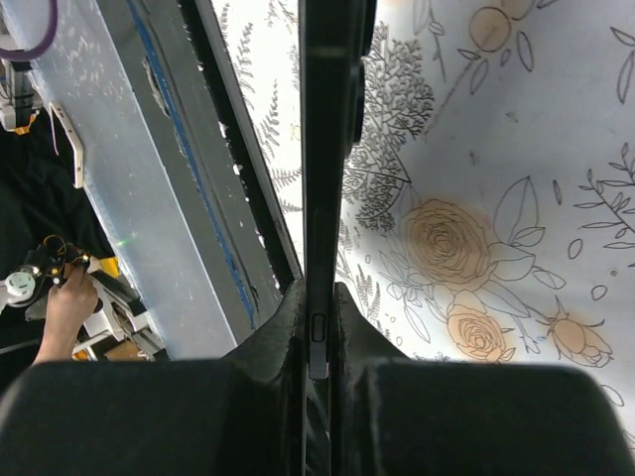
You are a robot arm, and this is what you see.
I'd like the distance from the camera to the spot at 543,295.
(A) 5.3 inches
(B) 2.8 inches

(A) 5.3 inches

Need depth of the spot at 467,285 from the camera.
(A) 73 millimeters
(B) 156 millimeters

(B) 156 millimeters

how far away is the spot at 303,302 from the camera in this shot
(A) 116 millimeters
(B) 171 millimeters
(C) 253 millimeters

(A) 116 millimeters

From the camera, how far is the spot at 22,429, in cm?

3.0 centimeters

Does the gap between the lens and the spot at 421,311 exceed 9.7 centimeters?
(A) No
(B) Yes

(B) Yes

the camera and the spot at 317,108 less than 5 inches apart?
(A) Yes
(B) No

(A) Yes

